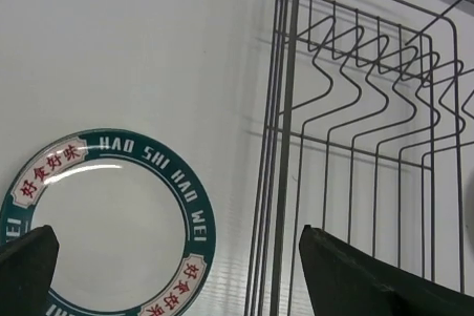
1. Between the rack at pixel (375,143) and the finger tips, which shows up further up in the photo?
the rack at pixel (375,143)
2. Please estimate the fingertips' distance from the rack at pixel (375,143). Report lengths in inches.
15.1 inches
